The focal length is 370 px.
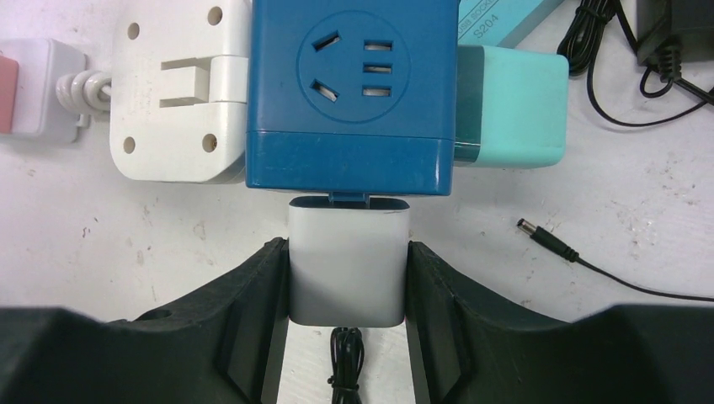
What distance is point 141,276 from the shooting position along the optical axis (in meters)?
0.283

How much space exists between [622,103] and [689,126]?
3.3 cm

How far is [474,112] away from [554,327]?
92mm

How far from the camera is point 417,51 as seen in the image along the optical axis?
0.099m

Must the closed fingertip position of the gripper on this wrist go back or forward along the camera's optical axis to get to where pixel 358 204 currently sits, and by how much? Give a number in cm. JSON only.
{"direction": "back", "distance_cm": 3.1}

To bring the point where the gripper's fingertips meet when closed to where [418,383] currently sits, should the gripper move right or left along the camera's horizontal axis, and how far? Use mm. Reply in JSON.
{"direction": "right", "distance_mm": 23}

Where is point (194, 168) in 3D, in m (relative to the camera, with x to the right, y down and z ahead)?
(-0.051, -0.010, 0.116)

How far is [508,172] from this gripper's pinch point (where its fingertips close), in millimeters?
120

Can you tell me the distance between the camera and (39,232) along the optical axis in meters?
0.316

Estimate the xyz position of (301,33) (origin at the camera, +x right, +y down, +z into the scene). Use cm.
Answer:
(-1.4, -4.6, 9.9)

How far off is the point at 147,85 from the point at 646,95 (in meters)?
0.228

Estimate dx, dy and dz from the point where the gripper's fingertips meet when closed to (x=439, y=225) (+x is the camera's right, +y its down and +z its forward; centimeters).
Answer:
(5.5, -0.3, 7.5)

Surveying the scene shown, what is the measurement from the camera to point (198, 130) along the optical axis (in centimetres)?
11.5

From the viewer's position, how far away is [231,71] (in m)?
0.112

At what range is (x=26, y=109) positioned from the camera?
0.283 metres

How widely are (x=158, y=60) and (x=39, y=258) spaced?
302mm

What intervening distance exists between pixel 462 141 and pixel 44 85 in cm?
32.5

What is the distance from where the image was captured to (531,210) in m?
0.210

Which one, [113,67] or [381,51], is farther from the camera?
[113,67]

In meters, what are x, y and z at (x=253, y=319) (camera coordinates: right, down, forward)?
(-0.024, 0.029, 0.089)

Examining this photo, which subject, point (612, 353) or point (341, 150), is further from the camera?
point (341, 150)

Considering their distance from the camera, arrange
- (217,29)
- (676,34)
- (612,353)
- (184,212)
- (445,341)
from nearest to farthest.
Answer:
(612,353) → (445,341) → (217,29) → (676,34) → (184,212)

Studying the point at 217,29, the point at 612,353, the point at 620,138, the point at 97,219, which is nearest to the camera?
the point at 612,353

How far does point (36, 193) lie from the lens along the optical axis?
12.54 inches

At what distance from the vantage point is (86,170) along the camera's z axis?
0.304m

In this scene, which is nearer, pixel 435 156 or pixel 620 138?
pixel 435 156

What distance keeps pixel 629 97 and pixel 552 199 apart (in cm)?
6.9
